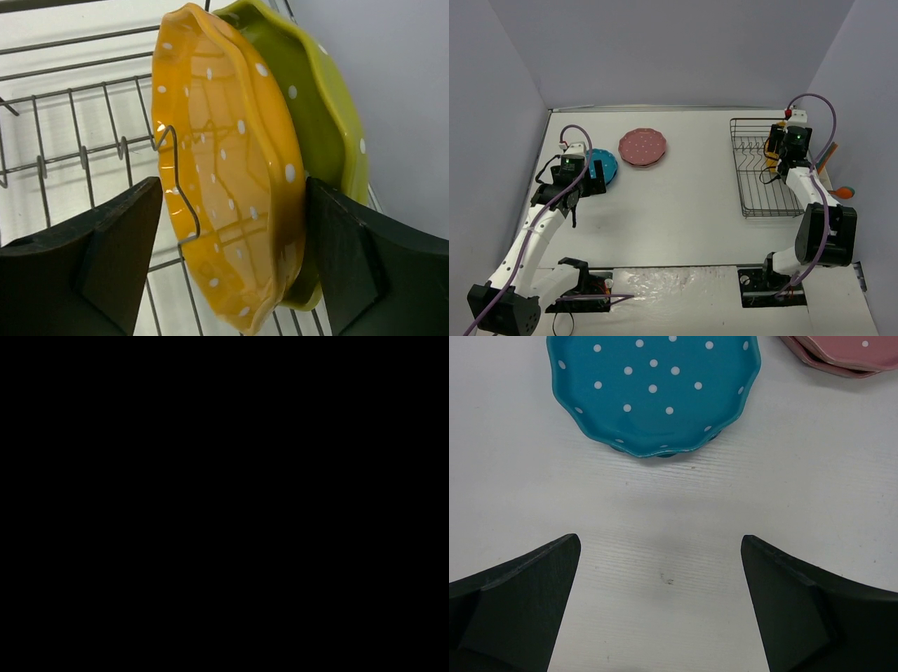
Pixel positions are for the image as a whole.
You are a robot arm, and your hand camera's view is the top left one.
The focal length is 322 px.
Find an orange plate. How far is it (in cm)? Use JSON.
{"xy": [226, 165], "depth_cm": 17.7}
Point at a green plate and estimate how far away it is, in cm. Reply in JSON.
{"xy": [324, 108], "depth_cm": 13.7}
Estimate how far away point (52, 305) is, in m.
0.065
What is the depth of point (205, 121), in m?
0.187
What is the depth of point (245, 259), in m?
0.181
